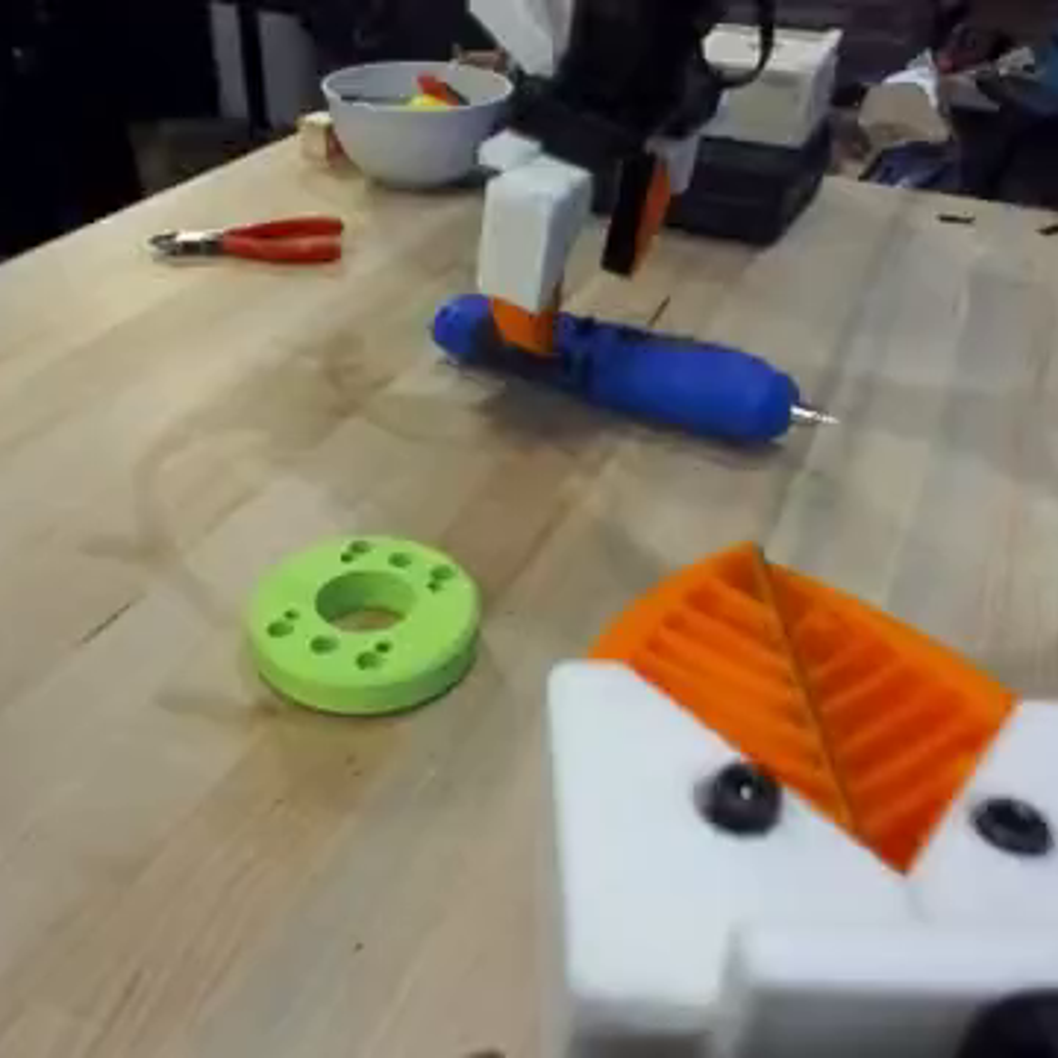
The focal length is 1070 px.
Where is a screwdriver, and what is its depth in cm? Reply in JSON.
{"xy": [697, 386], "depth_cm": 53.3}
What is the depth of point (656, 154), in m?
0.492
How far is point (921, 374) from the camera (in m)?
0.624
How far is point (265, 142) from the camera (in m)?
2.456
